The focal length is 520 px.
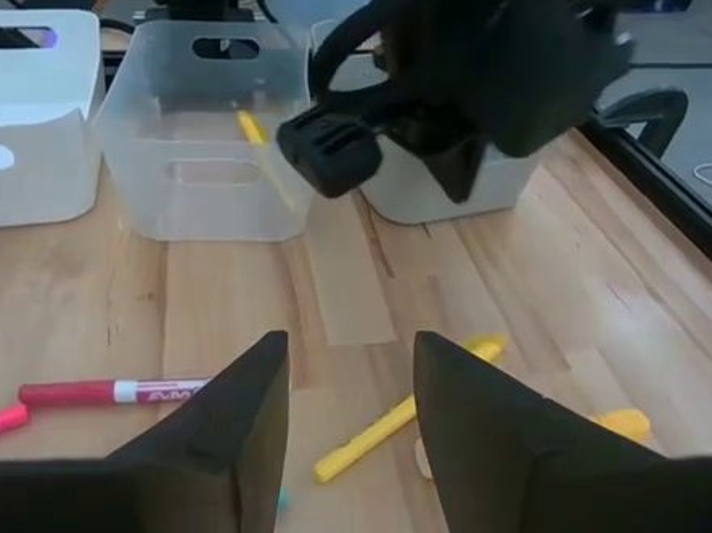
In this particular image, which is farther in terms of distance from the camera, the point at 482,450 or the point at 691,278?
the point at 691,278

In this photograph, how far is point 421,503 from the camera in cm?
24.4

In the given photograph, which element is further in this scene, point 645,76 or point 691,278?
point 645,76

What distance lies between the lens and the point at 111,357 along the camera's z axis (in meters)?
0.275

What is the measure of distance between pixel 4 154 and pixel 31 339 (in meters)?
0.119

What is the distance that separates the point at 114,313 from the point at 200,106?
0.243 metres

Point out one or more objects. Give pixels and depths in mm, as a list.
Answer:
- yellow marker [394, 418]: 266 mm

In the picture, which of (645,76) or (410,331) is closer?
(410,331)

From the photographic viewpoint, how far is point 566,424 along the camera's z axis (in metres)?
0.071

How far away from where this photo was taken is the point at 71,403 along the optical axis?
0.816 feet

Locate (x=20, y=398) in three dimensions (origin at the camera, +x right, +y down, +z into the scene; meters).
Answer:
(-0.166, 0.066, 0.243)

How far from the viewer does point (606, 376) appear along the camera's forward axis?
1.024 feet

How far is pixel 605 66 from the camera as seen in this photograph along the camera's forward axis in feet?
0.698

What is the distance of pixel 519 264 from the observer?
14.74 inches

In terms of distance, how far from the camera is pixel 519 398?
7.8cm

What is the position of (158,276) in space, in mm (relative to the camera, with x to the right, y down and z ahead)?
(-126, 7, 321)

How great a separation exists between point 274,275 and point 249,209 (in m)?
0.045

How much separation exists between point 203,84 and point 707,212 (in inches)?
16.70
